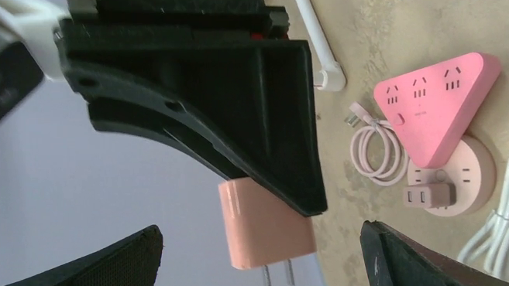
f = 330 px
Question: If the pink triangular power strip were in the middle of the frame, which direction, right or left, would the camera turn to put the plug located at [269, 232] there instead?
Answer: left

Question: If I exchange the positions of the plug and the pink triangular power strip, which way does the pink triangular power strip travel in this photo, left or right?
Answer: left

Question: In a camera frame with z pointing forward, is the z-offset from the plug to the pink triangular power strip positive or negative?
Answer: positive

